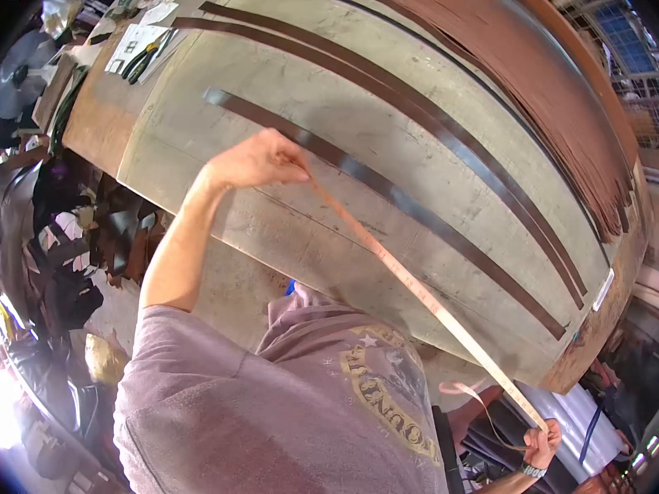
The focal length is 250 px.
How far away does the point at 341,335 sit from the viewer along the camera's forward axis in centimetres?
36.1

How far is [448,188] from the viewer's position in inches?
17.71

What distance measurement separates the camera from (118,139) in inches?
15.91

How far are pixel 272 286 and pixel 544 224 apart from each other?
50.06 inches

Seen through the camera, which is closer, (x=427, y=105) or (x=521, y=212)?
(x=427, y=105)

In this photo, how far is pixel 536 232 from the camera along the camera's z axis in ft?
1.559

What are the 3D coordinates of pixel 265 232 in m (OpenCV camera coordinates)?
(-0.119, -0.027, 0.458)

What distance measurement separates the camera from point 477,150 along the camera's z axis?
16.84 inches

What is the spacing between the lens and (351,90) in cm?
39.3

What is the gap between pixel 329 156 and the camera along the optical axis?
425 millimetres

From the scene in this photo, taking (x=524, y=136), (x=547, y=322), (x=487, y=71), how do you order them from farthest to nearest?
(x=547, y=322) > (x=524, y=136) > (x=487, y=71)

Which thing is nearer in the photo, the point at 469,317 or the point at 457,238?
the point at 457,238

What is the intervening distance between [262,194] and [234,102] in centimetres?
18.7

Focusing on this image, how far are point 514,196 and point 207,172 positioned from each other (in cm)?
59.4

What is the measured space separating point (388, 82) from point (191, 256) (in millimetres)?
440

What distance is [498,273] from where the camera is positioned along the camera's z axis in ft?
1.650

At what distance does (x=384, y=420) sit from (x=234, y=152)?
1.139ft

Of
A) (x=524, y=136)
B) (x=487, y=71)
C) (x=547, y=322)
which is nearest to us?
(x=487, y=71)

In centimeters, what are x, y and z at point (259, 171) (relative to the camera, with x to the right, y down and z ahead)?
(-8.8, -9.5, 30.0)

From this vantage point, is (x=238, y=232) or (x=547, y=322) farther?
(x=547, y=322)

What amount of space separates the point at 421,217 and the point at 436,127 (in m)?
0.183

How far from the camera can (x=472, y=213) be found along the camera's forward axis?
1.512 feet

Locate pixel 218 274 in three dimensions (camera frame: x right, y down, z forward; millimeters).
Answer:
(-645, 154, 1362)
